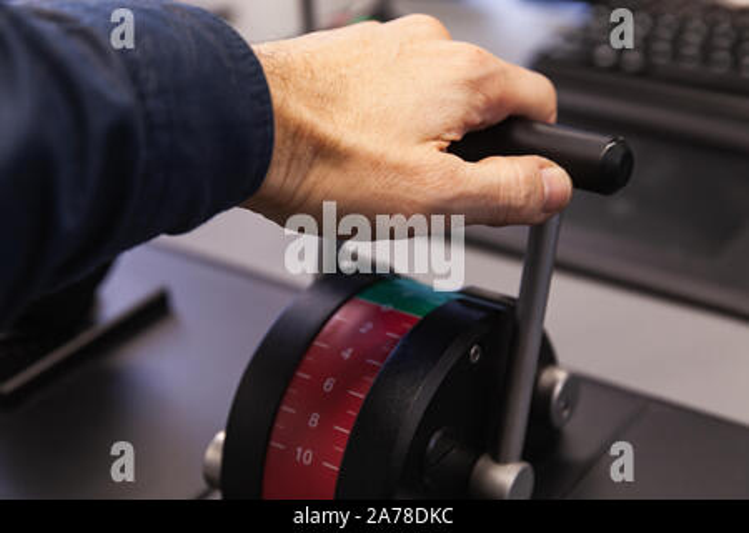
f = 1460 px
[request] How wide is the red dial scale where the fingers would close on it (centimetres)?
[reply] 3.2 cm.
